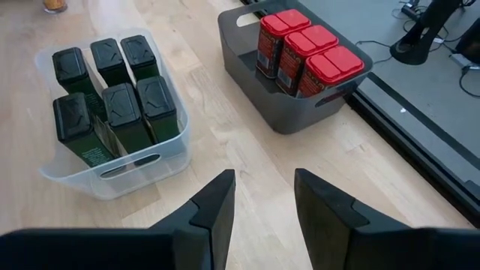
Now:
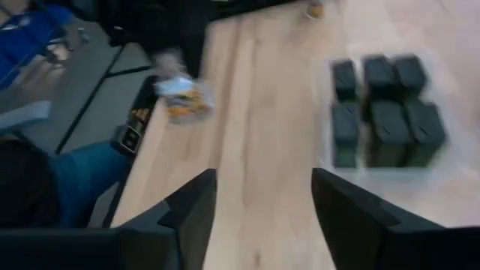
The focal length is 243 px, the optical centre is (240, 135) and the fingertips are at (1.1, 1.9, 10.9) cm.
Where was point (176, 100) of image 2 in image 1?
out of view
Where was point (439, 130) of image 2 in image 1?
[166, 100]
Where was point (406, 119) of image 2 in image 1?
[137, 97]
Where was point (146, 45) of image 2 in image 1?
out of view
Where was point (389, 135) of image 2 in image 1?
[122, 117]
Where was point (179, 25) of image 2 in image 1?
out of view
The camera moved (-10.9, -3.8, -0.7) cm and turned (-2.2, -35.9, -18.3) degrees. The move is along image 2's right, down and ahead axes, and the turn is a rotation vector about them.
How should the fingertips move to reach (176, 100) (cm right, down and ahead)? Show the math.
In image 1: out of view, so can't triangulate
Estimated depth: about 19.5 cm
Right of the camera = (x - centre x) * depth / focal length = (176 - 240) * 19.5 / 243 = -5.1 cm
Down from the camera = (y - centre y) * depth / focal length = (100 - 135) * 19.5 / 243 = -2.8 cm
Offset = (right, down, depth) - fingertips = (-5.1, -2.8, 19.5) - (1.1, 1.9, 10.9) = (-6.2, -4.7, 8.6) cm
Would the fingertips close on that exact spot? no
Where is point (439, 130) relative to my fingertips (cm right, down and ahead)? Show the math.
In image 1: (166, 100)
Lens distortion: small
Corrected for the turn = (166, 100) rotated by (2.2, 35.9, 18.3) degrees = (338, 92)
Parallax in x = 338 - 439 = -101 px
Pixels from centre = 338 - 240 = 98 px
Depth = (focal length * move right - pixels from centre * move ahead) / parallax = (243 * (-10.9) - 98 * (-0.7)) / (-101) = (-2648.7 - (-68.6)) / (-101) = -2580.1 / (-101) = 25.5 cm
Right of the camera: about 21.2 cm
Down from the camera: about -0.5 cm
Offset = (right, down, depth) - fingertips = (21.2, -0.5, 25.5) - (1.1, 1.9, 10.9) = (20.1, -2.4, 14.6) cm
Would the fingertips close on that exact spot? no
